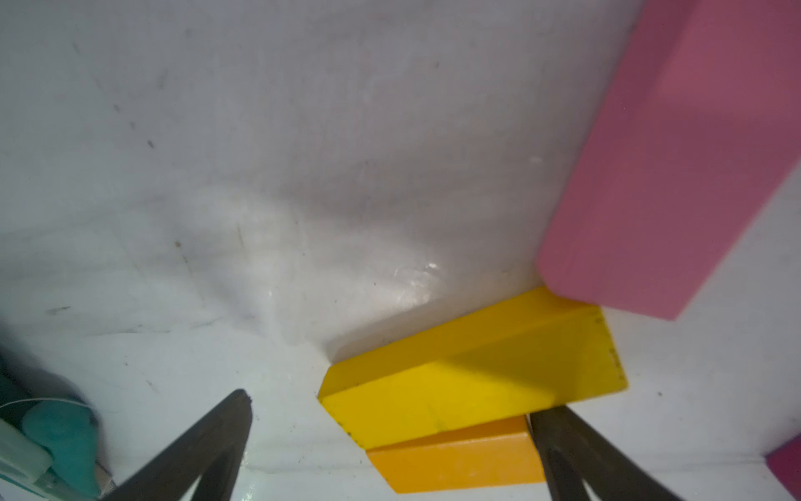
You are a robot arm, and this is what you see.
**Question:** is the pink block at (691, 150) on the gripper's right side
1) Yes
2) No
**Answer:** 1)

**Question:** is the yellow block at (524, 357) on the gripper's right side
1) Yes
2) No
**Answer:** 1)

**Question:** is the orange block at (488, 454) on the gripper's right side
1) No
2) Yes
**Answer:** 2)

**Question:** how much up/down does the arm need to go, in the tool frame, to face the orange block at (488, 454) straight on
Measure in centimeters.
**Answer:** Down: 1.4cm.

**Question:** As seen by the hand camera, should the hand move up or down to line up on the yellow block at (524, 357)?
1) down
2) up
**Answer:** 2)

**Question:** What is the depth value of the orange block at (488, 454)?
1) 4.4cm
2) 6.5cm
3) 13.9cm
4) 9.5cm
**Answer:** 4)

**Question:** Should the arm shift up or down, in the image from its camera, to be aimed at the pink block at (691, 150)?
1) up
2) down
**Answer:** 1)

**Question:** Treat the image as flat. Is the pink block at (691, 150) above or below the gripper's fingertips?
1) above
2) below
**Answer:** 1)

